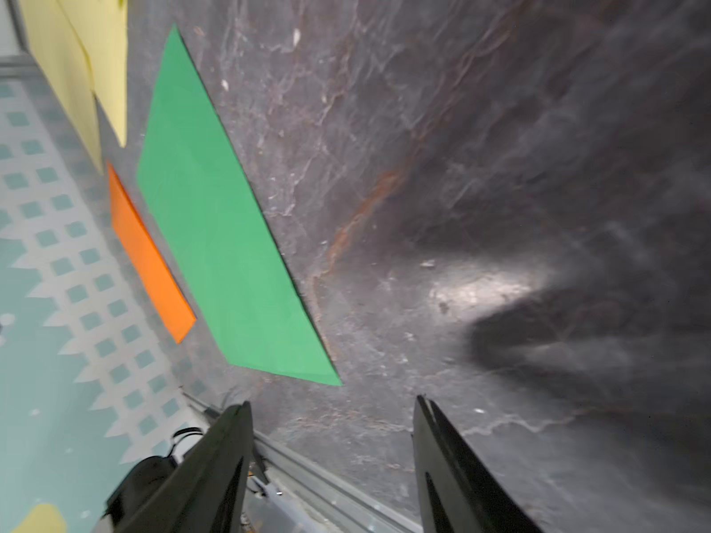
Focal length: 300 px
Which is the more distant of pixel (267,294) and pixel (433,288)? Between pixel (267,294) and pixel (433,288), the more distant from the lens is pixel (267,294).
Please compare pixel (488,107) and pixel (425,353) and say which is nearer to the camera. Of pixel (488,107) and pixel (425,353), the shallower in depth is pixel (488,107).
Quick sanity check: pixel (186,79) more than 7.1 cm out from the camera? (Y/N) Y
